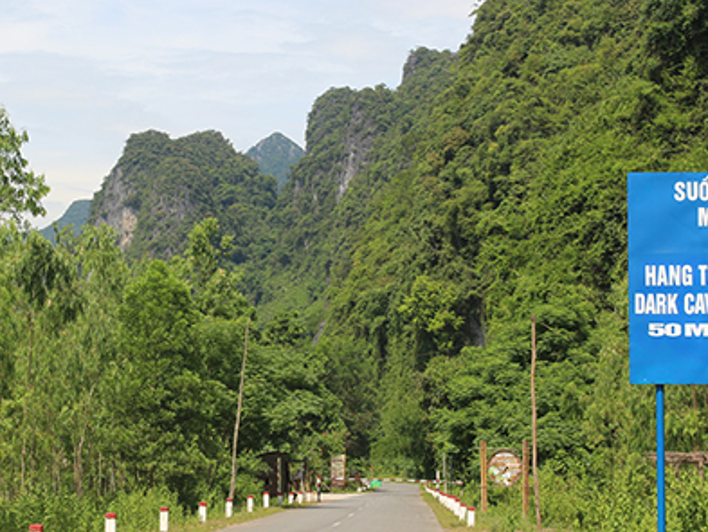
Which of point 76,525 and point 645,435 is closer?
point 76,525

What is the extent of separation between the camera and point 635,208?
9325mm

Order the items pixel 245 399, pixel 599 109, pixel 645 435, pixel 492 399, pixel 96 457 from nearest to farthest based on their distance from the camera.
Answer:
pixel 645 435, pixel 96 457, pixel 492 399, pixel 245 399, pixel 599 109

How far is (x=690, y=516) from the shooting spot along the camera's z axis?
9937 mm

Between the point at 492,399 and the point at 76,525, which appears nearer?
the point at 76,525

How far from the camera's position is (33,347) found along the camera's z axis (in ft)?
81.6

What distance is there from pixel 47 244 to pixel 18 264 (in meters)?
0.69

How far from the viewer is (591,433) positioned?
1342 inches

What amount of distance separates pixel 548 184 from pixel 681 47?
12.9 metres

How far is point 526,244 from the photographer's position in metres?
65.5

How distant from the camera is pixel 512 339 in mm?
42289

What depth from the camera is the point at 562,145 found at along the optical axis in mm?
66426

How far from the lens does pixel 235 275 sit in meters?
54.0

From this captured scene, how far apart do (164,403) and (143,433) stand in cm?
140

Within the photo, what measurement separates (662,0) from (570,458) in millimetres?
32275

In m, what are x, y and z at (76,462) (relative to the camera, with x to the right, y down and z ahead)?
(-8.90, 6.30, 29.67)

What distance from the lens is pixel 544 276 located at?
189 feet

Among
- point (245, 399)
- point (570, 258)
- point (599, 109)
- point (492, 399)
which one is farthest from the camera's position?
point (599, 109)

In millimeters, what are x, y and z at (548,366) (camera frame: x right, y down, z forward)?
(8093, 4216, 39960)

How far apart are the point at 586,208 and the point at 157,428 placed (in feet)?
111

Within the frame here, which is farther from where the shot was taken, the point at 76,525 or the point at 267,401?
the point at 267,401

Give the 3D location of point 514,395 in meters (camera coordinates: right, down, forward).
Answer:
(6.53, 5.31, 39.05)

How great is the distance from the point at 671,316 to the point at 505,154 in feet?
234
